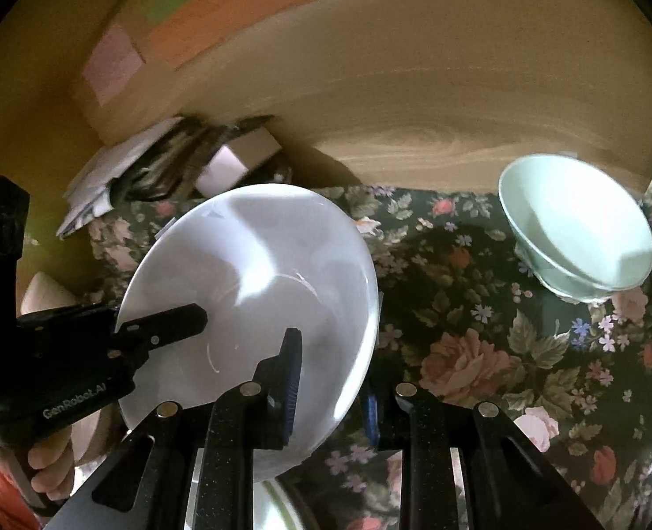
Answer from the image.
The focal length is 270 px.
Give the depth of the spot at pixel x=146, y=112 relative to the camera. (in millimetres) Return JSON.
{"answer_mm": 272}
Need depth of the spot at pixel x=172, y=326 from the camera. (in millimetres) Return JSON.
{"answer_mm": 130}
What depth would a depth sensor at the camera report for the spot at pixel x=213, y=252 (millimetres)? Return JSON.
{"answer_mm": 161}
